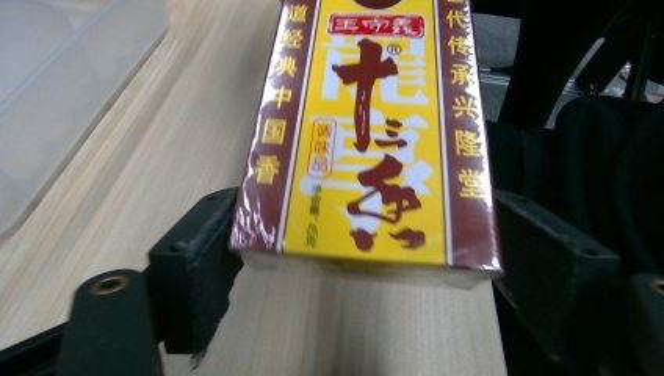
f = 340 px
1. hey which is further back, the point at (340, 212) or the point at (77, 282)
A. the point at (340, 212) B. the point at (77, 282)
B
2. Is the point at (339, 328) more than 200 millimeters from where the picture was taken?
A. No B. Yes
A
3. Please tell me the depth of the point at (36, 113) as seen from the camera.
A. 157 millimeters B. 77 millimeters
A
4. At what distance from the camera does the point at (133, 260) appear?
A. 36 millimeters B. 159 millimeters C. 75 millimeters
B
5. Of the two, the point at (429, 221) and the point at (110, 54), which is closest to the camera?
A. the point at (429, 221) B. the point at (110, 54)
A
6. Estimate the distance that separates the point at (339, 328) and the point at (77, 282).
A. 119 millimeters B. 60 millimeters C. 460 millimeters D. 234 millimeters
A
